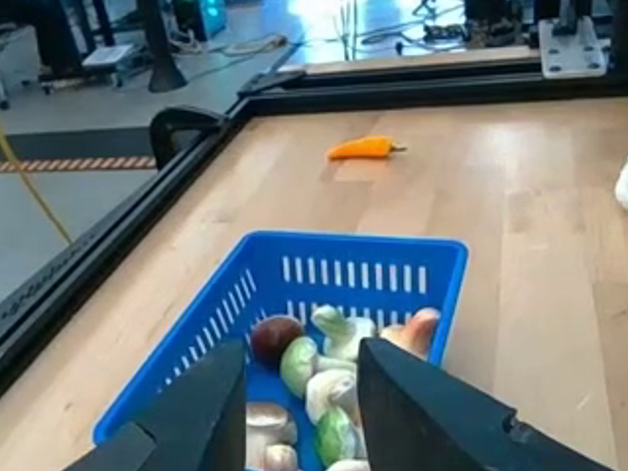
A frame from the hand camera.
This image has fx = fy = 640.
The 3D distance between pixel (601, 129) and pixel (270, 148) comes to 272mm.
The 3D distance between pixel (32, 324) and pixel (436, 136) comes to 361mm.
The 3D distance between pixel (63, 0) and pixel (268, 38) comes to 1306mm.
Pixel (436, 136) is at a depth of 561mm.
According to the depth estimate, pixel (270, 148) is 593mm from the camera.
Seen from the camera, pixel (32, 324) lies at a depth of 361mm.
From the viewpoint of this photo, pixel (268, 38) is 4242mm away.
